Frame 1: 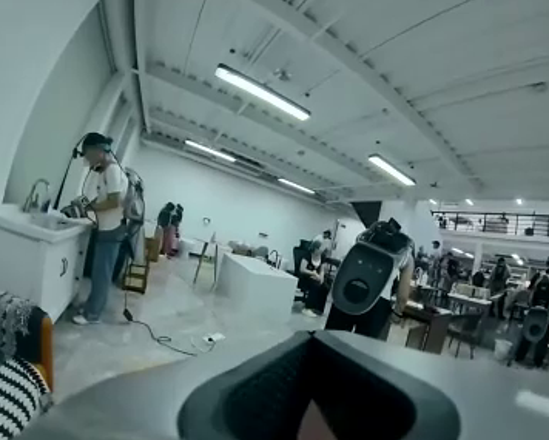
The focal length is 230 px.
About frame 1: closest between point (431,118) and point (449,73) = Point (449,73)
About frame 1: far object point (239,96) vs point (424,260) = Point (424,260)
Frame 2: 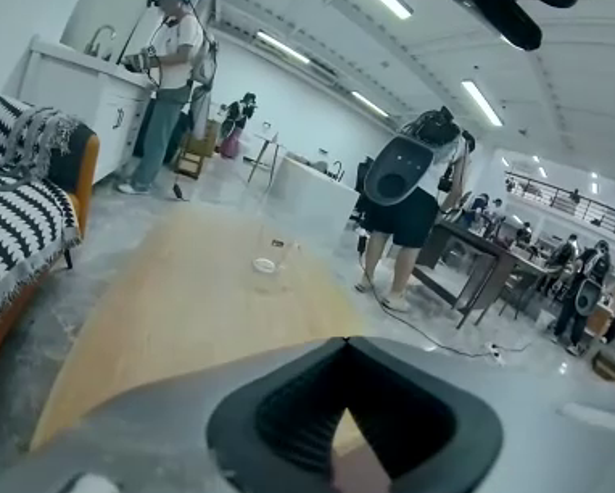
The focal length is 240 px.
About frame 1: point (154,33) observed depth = 2.04 metres
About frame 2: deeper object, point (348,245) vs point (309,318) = Point (348,245)
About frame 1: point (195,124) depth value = 4.28 metres
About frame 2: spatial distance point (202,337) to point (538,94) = 3.60 metres
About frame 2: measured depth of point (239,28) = 3.57 metres
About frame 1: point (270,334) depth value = 2.40 metres
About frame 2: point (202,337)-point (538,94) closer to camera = Point (202,337)
